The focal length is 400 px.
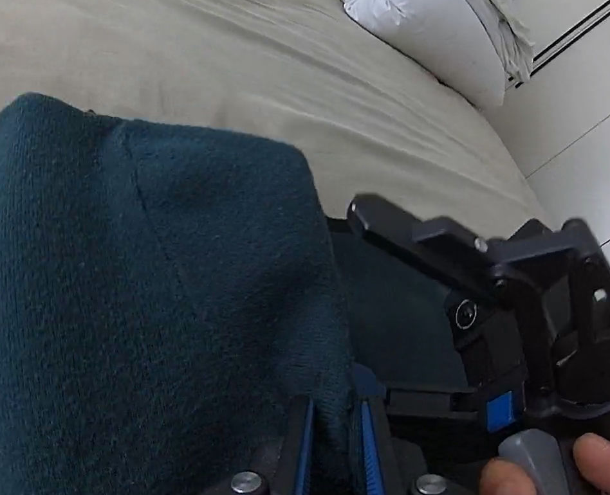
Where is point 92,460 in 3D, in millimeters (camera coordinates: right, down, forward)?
(-58, 54, 83)

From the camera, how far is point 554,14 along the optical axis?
1.591m

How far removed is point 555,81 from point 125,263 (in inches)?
84.70

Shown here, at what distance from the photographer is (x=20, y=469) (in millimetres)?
70

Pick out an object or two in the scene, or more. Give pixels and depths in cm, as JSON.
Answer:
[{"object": "beige bed", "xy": [76, 20], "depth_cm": 27.1}, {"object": "dark teal knit sweater", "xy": [141, 297], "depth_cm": 11.5}]

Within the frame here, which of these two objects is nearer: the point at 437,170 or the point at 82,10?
the point at 82,10

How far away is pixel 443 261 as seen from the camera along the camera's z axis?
0.435 feet

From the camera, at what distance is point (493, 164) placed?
2.726 ft

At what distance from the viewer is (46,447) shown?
7.7 cm

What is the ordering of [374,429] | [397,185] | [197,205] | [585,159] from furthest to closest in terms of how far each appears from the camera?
[585,159] → [397,185] → [197,205] → [374,429]

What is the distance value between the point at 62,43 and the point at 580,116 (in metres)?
1.984

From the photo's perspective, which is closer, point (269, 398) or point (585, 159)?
point (269, 398)

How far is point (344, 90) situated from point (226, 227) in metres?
0.442

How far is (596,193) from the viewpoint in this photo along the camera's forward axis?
4.563ft

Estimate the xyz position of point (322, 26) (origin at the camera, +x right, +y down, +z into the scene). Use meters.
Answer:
(0.028, -0.457, 0.717)

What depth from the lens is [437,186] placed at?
51.0cm

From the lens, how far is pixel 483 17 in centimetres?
93.1

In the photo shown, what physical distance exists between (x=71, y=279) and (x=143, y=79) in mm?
232
